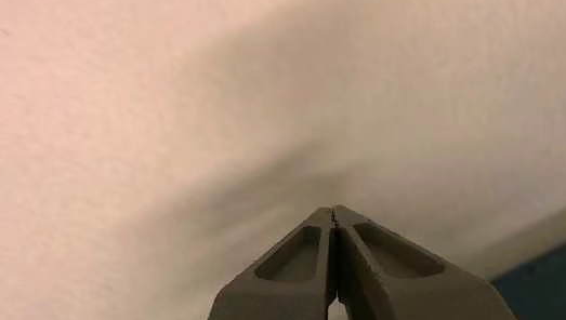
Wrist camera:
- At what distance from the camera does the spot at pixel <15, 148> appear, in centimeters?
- About 21.2 cm from the camera.
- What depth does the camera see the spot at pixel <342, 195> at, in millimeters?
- It's about 210 mm away.
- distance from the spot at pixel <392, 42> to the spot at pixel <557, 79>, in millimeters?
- 77 mm or so.
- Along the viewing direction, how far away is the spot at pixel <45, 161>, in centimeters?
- 21.2 cm, roughly.
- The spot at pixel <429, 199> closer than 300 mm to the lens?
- Yes.
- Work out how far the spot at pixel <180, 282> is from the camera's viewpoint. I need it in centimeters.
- Around 21.3 cm.
